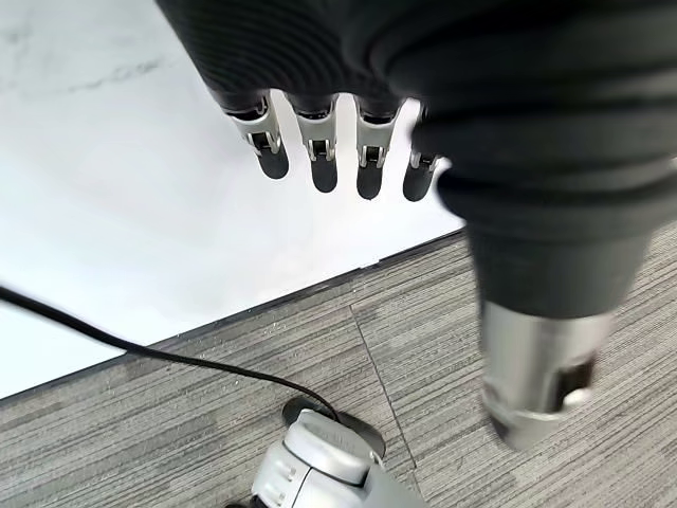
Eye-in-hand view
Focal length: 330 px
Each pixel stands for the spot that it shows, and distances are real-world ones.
straight-line distance point <43, 368> to point <89, 443>:
13.5 cm.
range offset point <266, 400> behind point <302, 217>:
14.3 cm.
camera-nearest of point <519, 237> and point <43, 368>:
Point <519, 237>.
measured distance point <637, 439> to point <519, 237>:
87.1 cm.
